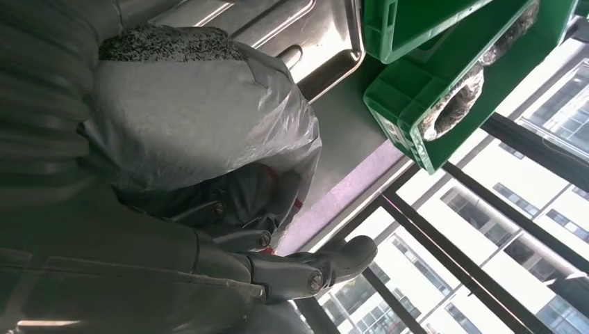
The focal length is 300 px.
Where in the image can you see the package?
[187, 118]

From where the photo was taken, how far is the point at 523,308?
67.10 inches
